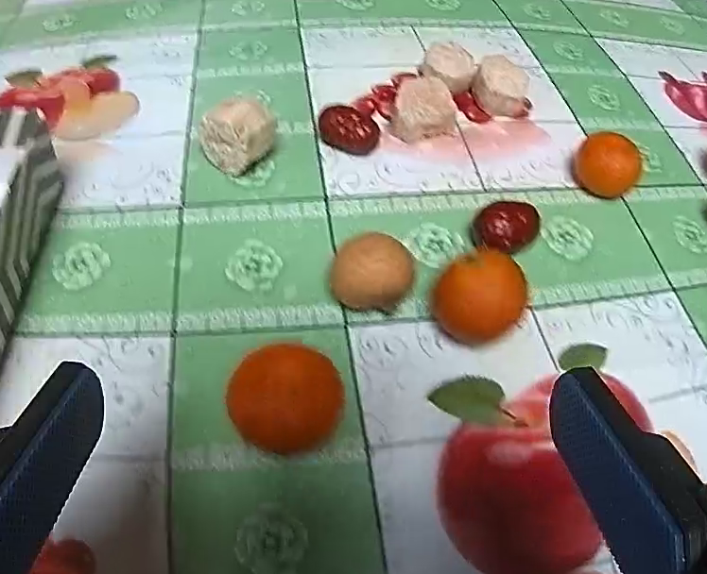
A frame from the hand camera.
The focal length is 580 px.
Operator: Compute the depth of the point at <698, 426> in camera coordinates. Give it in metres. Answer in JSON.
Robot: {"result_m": 0.178}
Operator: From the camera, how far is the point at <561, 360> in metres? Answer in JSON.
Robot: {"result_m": 0.193}
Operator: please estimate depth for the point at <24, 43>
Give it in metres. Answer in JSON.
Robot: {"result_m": 0.296}
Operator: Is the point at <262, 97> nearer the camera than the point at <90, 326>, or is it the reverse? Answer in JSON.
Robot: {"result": "point at <90, 326>"}
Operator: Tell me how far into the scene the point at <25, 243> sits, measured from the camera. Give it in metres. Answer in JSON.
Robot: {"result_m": 0.185}
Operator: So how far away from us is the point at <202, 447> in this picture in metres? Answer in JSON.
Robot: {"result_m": 0.166}
